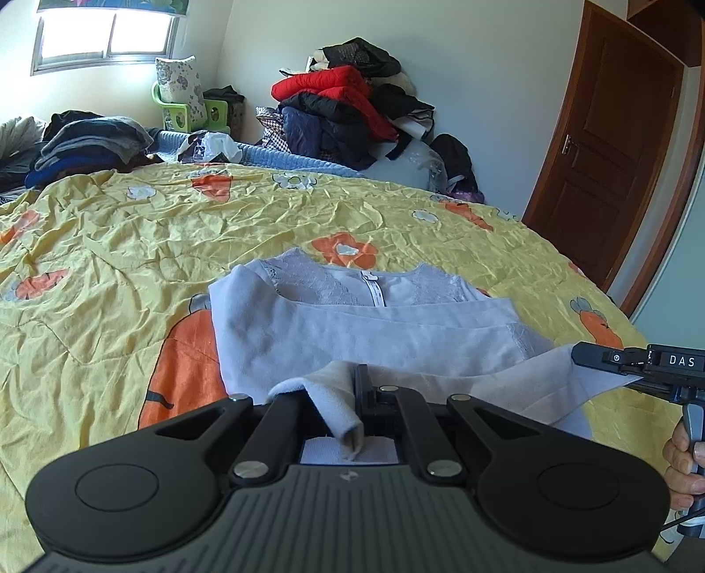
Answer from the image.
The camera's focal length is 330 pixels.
Give me the depth of pixel column 510, row 443. Report lengths in metres. Number only.
0.06
Report the point-to-point distance between pixel column 176, row 68 and pixel column 375, row 141. Report lengths in metres. Number only.
1.38
Please tell me the depth of pixel column 425, row 120 as seen from the camera. Report lengths in metres. Number only.
1.76
